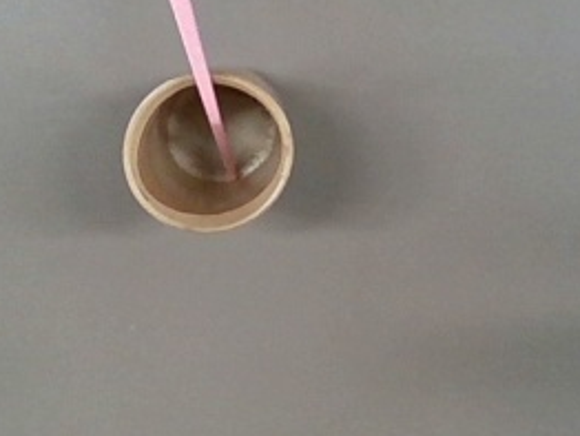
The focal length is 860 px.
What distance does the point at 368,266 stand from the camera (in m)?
0.557

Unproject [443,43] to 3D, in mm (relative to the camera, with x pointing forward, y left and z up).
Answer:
(527, -93, 107)

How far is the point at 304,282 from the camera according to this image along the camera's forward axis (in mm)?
559

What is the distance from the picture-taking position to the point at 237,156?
1.727ft

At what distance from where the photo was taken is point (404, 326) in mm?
566

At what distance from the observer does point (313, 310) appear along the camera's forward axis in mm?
563

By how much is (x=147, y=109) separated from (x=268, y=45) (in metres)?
0.144

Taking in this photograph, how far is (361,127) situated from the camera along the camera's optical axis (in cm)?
53.8

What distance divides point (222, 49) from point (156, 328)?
187 millimetres

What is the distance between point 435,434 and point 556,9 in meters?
0.285

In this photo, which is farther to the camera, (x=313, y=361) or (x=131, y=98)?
(x=313, y=361)

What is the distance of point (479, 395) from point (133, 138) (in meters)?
0.304

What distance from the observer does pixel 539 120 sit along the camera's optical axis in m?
0.538

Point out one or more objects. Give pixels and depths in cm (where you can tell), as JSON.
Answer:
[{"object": "tan cup", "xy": [209, 153]}, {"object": "chopstick", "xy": [202, 76], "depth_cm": 38.8}]

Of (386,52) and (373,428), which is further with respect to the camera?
(373,428)

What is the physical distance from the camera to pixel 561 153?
542mm

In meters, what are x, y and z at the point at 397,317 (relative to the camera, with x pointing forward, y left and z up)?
(0.565, -0.069, -0.065)

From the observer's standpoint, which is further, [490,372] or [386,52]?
[490,372]
